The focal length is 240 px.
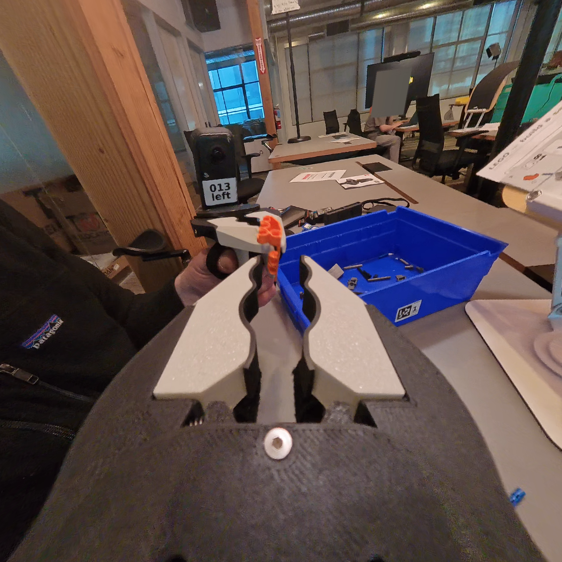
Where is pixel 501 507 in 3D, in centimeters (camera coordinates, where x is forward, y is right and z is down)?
(4.5, 4.2, 4.3)

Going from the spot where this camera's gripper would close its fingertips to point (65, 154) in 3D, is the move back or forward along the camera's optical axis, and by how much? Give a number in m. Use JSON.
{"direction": "forward", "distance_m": 0.360}

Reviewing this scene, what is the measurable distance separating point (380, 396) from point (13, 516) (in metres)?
0.30

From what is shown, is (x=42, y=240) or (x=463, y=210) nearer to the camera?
(x=42, y=240)

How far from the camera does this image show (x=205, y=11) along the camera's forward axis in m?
4.40

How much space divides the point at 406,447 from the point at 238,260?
18.5cm

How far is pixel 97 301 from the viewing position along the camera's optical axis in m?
0.31

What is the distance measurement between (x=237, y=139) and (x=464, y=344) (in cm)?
436.9

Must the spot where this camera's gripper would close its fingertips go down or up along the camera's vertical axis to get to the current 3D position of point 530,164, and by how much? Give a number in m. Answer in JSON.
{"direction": "up", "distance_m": 0.132}

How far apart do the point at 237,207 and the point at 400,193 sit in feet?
2.76

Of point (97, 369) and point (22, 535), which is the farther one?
point (97, 369)

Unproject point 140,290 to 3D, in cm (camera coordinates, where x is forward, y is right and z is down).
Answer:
(198.3, -117.8, 7.8)

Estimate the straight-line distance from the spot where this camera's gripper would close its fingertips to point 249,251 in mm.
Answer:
51

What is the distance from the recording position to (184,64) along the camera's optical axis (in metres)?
4.02

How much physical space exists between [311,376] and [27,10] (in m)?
0.71

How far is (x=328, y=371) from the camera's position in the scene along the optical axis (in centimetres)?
6.9

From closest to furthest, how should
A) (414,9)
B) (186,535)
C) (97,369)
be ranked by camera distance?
(186,535), (97,369), (414,9)

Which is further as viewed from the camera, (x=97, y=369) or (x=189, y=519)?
(x=97, y=369)

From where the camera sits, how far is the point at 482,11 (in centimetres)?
477.0

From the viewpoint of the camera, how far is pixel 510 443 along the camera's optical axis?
0.749 ft

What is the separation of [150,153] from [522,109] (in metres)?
1.05

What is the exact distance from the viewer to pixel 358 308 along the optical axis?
92mm

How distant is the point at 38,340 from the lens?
0.774ft

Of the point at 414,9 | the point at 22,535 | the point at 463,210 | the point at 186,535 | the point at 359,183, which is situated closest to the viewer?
the point at 186,535

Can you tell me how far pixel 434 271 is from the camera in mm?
298

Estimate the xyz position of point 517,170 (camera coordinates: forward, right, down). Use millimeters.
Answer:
(309, 310, -144)

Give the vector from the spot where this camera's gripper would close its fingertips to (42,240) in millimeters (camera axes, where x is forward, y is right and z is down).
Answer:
(160, -316, -39)
